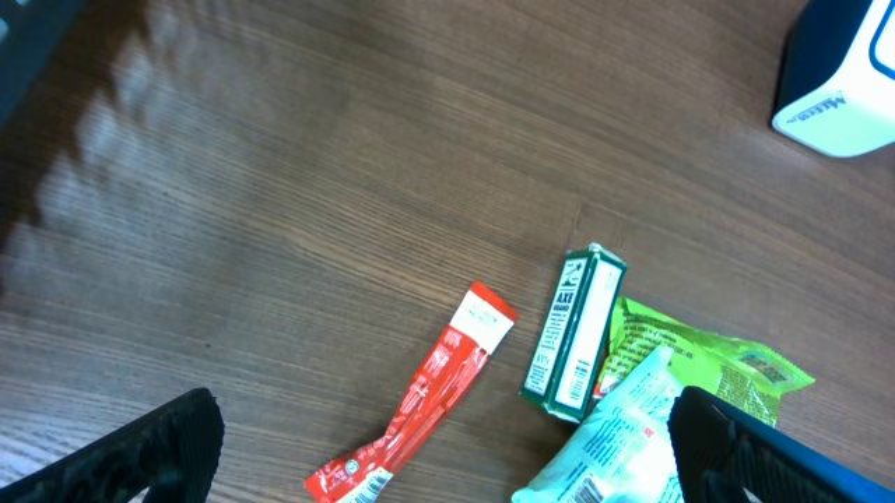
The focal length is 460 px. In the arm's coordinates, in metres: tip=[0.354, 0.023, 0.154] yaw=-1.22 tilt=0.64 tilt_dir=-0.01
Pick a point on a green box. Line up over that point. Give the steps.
Green box: pixel (574, 343)
Where the gripper would land: (368, 351)
Error right in the picture ≈ 0.109 m
Error up in the picture ≈ 0.006 m
Picture right, in the arm's axes = (cos(yaw), sin(yaw)) = (cos(-1.22), sin(-1.22)) = (0.344, -0.939)
Picture up, in the arm's axes = (-sin(yaw), cos(yaw)) = (0.939, 0.344)
Move = error right × picture right + error up × picture up = 0.109 × (0.344, -0.939) + 0.006 × (0.939, 0.344) = (0.043, -0.100) m
Target = tip + move = (0.354, 0.023) + (0.043, -0.100) = (0.397, -0.077) m
Length of the move = √(0.043² + (-0.100)²) = 0.109 m
Lined up to begin with (within 0.02 m)? 0.109 ≥ 0.02, so no
